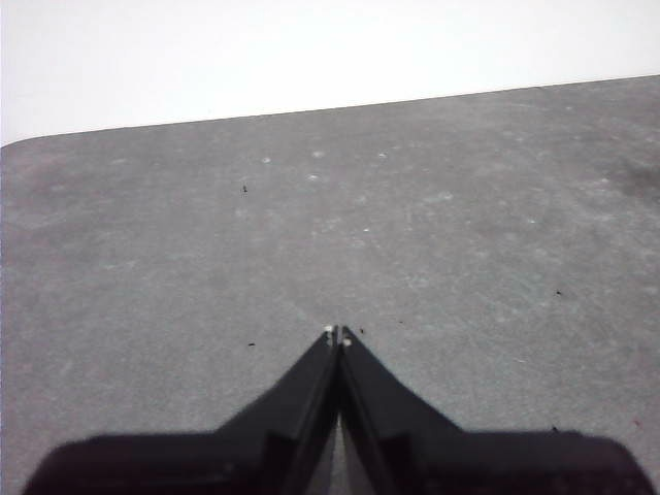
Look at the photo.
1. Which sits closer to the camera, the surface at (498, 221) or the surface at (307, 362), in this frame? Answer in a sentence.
In the depth comparison of the surface at (498, 221) and the surface at (307, 362), the closer one is the surface at (307, 362).
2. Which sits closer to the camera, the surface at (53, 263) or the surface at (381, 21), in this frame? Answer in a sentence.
In the depth comparison of the surface at (53, 263) and the surface at (381, 21), the closer one is the surface at (53, 263).
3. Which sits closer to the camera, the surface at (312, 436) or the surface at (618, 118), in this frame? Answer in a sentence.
In the depth comparison of the surface at (312, 436) and the surface at (618, 118), the closer one is the surface at (312, 436).
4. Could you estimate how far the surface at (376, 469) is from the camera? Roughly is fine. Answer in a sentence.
Measured from the camera, the surface at (376, 469) is 8 cm away.
